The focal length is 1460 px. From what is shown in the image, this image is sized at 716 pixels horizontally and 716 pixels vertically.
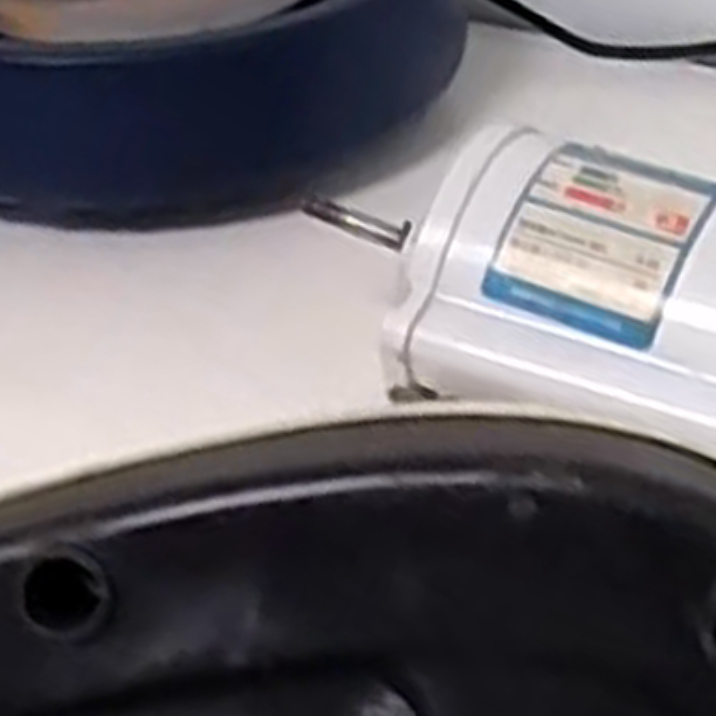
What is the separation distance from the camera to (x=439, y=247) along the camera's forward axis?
1.457ft

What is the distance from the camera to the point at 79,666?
18.4cm

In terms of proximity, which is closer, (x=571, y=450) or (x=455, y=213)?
(x=571, y=450)

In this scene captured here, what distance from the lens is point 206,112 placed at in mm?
600

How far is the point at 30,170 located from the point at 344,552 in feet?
1.537

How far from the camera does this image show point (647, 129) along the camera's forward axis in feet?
2.267

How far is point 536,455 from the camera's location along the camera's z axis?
0.179 m

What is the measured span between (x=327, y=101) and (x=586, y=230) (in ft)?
0.727

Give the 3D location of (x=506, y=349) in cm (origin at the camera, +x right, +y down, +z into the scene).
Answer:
(4.3, -0.2, 43.1)

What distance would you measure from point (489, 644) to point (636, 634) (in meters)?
0.017

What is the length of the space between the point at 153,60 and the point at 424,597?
43.7 cm

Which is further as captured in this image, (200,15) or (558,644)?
(200,15)

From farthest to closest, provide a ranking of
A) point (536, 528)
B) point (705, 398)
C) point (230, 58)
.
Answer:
point (230, 58)
point (705, 398)
point (536, 528)

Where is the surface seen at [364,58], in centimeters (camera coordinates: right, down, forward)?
(0.3, -12.8, 62.6)

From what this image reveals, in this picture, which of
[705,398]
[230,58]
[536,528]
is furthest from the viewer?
[230,58]

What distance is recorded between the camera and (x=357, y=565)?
181 mm

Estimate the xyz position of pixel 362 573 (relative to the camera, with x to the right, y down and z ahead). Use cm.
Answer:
(0.1, 2.7, 18.1)

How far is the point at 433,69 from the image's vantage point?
67.1 centimetres

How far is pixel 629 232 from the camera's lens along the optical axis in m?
0.429

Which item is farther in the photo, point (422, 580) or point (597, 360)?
point (597, 360)

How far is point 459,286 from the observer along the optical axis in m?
0.437

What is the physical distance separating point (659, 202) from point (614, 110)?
0.912 ft
